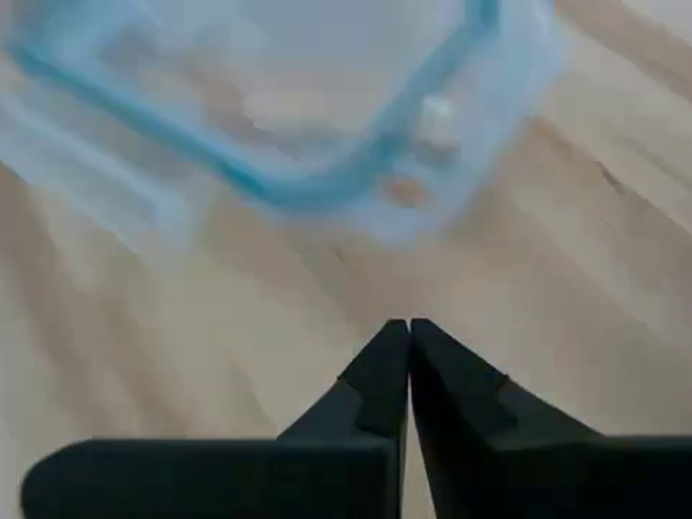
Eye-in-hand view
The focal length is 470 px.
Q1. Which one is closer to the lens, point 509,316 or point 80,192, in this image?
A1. point 509,316

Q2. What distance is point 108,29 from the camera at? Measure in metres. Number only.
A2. 0.286

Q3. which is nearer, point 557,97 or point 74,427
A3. point 74,427

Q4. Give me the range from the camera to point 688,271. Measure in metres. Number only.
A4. 0.170

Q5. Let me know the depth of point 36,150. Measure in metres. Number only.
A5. 0.249

